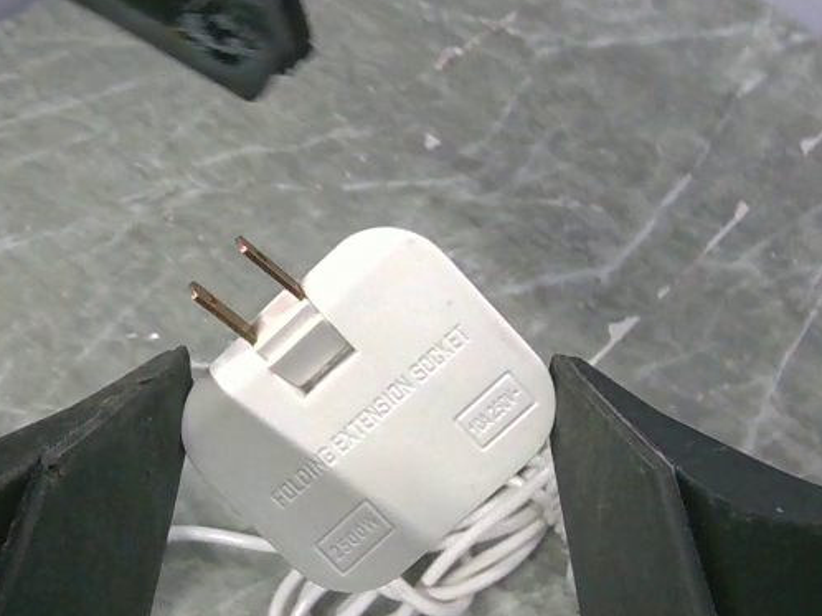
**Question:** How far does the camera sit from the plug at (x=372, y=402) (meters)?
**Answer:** 0.137 m

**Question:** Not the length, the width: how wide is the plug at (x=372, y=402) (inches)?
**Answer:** 2.5 in

